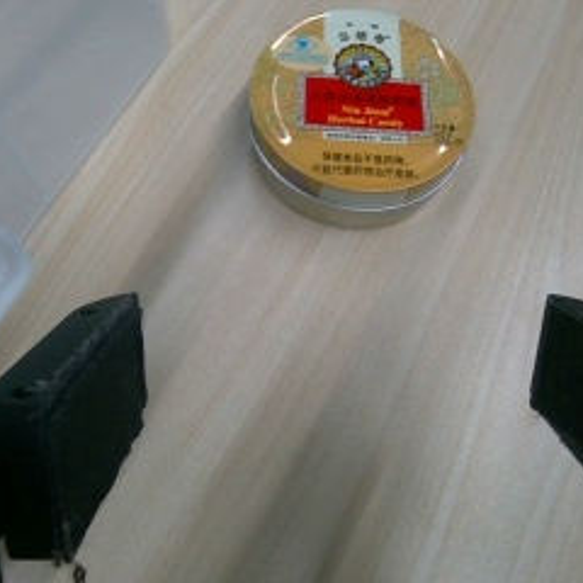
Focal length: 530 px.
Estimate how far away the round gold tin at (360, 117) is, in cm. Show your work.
Actual size ≈ 6.7 cm
Opposite edges: (251, 117), (472, 117)
Apparent size = 472 - 251 = 221 px
Depth = focal length · actual size / apparent size = 530 · 6.7 / 221 = 16.1 cm
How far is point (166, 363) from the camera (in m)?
0.154
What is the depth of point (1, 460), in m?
0.064
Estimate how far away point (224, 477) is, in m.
0.144
